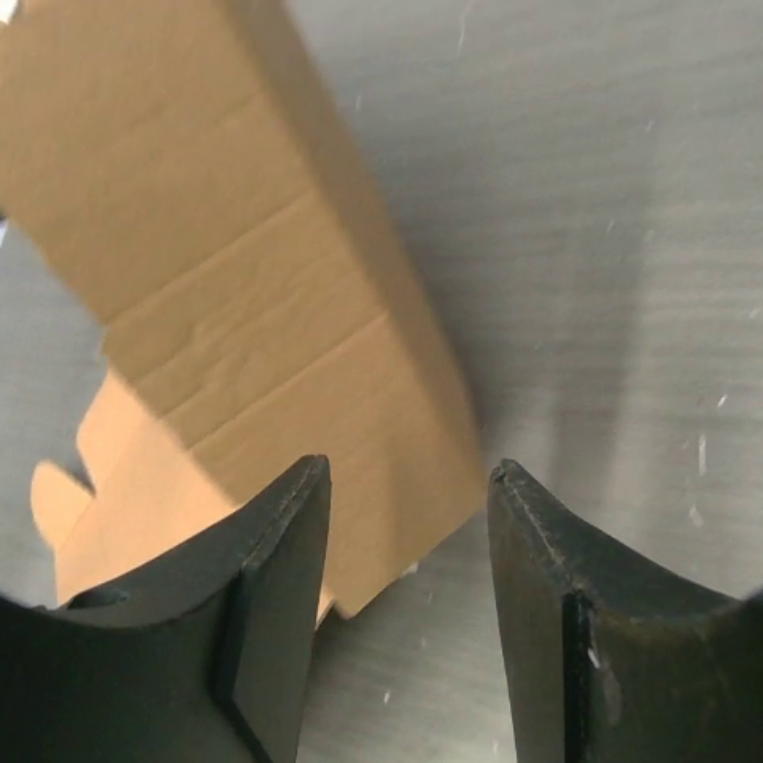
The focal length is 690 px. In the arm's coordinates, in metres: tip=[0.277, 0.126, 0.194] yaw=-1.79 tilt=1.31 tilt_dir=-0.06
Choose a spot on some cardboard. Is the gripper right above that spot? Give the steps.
Cardboard: at (137, 126)
Going straight down, the gripper lands at: (634, 571)
Error right in the picture ≈ -0.037 m
Error up in the picture ≈ 0.075 m
Picture right, in the arm's axes = (cos(yaw), sin(yaw)) = (cos(-1.79), sin(-1.79)) = (-0.217, -0.976)
Picture up, in the arm's axes = (-sin(yaw), cos(yaw)) = (0.976, -0.217)
Move = error right * picture right + error up * picture up = -0.037 * (-0.217, -0.976) + 0.075 * (0.976, -0.217) = (0.081, 0.020) m
New position = tip + move = (0.277, 0.126) + (0.081, 0.020) = (0.358, 0.146) m
Length of the move = sqrt(0.081^2 + 0.020^2) = 0.083 m
Lined up (within 0.02 m)? 0.083 >= 0.02, so no
